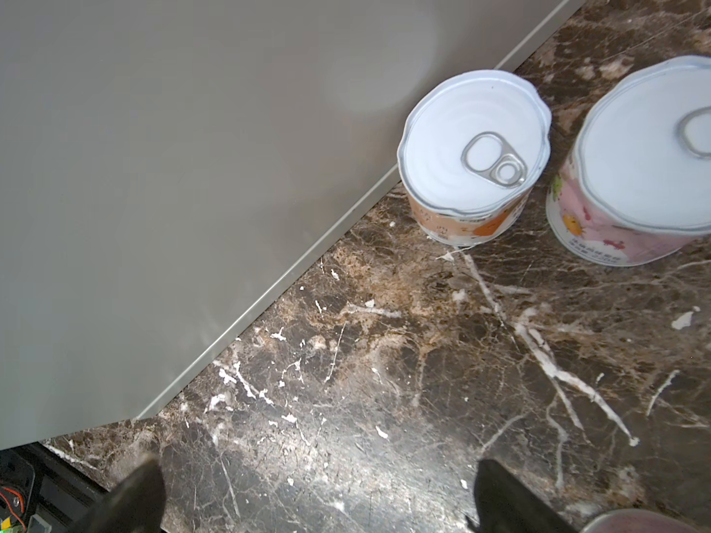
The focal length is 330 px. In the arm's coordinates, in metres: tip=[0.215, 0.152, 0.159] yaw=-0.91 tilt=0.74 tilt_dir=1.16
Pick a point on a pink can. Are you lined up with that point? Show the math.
Pink can: at (673, 153)
Where the gripper would land if lowered vertically: (401, 402)
Offset right in the image ~ 0.131 m
Offset up in the image ~ 0.112 m
Image right, in the arm's axes = (cos(yaw), sin(yaw)) = (cos(-0.91), sin(-0.91)) = (0.614, -0.790)
Image up, in the arm's axes = (-sin(yaw), cos(yaw)) = (0.790, 0.614)
Move = offset right * image right + offset up * image up = 0.131 * (0.614, -0.790) + 0.112 * (0.790, 0.614) = (0.169, -0.035) m
New position = tip + move = (0.215, 0.152) + (0.169, -0.035) = (0.384, 0.117) m
Distance to move = sqrt(0.169**2 + (-0.035)**2) = 0.173 m
Lined up (within 0.02 m)? 0.173 >= 0.02, so no
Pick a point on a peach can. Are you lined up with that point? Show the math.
Peach can: at (472, 168)
Where the gripper would land if lowered vertically: (401, 402)
Offset right in the image ~ 0.053 m
Offset up in the image ~ 0.122 m
Image right, in the arm's axes = (cos(yaw), sin(yaw)) = (cos(-0.91), sin(-0.91)) = (0.614, -0.790)
Image up, in the arm's axes = (-sin(yaw), cos(yaw)) = (0.790, 0.614)
Move = offset right * image right + offset up * image up = 0.053 * (0.614, -0.790) + 0.122 * (0.790, 0.614) = (0.129, 0.033) m
New position = tip + move = (0.215, 0.152) + (0.129, 0.033) = (0.344, 0.185) m
Distance to move = sqrt(0.129**2 + 0.033**2) = 0.133 m
Lined up (within 0.02 m)? 0.133 >= 0.02, so no
